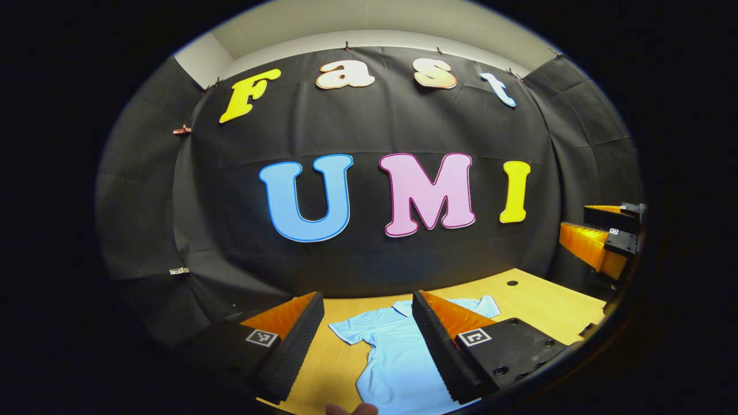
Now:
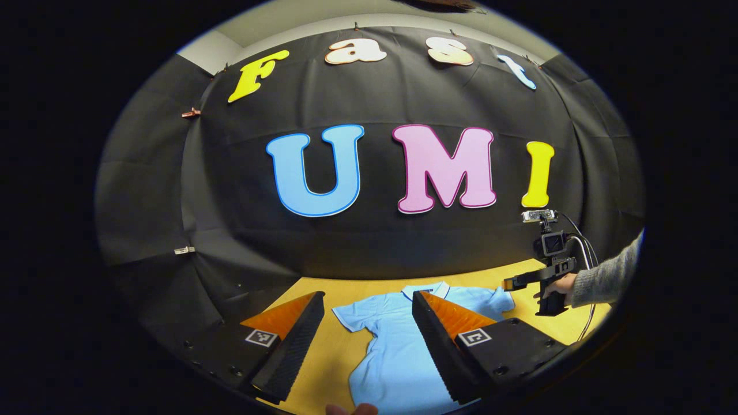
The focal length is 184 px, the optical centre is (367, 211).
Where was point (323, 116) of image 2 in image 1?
[314, 145]
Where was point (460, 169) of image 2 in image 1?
[441, 194]
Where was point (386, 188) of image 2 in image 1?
[373, 215]
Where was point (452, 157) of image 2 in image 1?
[433, 182]
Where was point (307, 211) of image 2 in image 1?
[300, 236]
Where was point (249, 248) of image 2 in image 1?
[243, 270]
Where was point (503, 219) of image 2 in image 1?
[483, 235]
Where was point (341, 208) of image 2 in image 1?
[332, 234]
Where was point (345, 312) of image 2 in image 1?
[341, 328]
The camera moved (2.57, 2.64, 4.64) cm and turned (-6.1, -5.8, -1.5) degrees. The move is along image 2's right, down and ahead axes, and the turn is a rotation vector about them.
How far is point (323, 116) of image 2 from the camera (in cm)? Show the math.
Same point in image 1: (314, 145)
Lens distortion: too large to triangulate
Estimated depth ~ 51.4 cm
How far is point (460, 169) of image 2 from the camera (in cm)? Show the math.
Same point in image 1: (441, 194)
Lens distortion: too large to triangulate
Estimated depth ~ 51.6 cm
